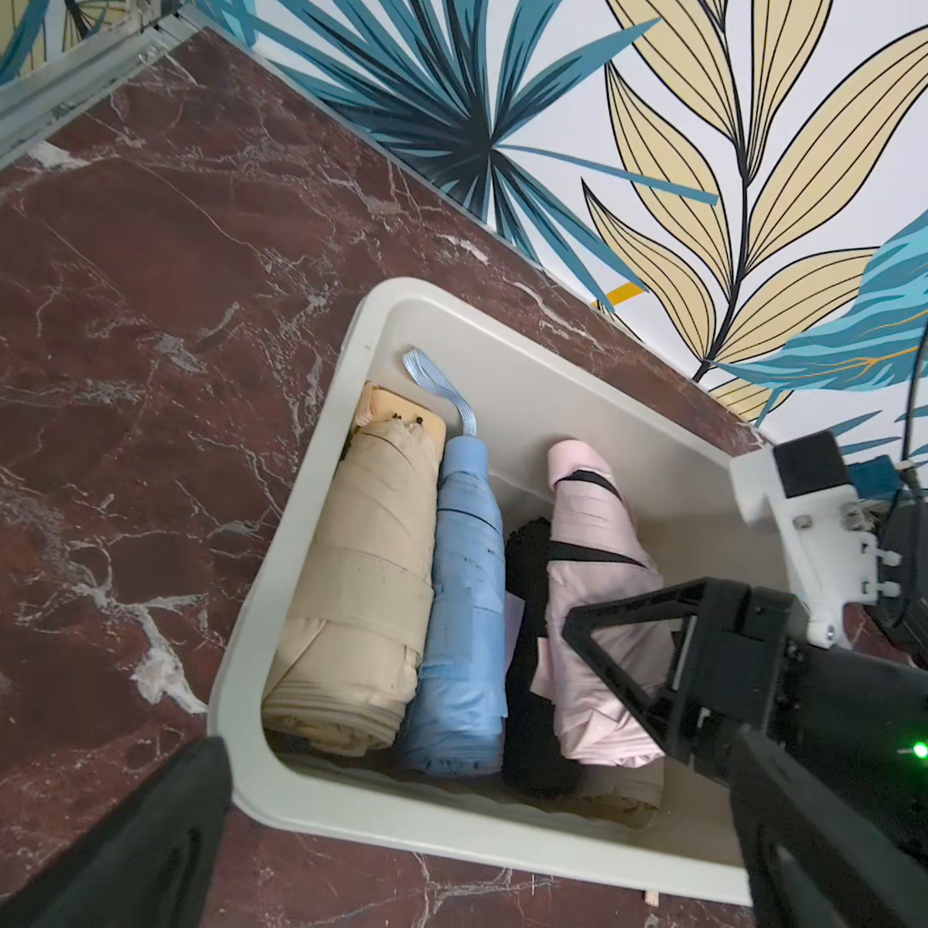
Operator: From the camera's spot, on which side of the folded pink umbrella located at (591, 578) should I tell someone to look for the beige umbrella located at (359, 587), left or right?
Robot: Left
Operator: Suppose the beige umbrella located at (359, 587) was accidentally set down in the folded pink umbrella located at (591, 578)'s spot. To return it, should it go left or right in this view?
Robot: Left
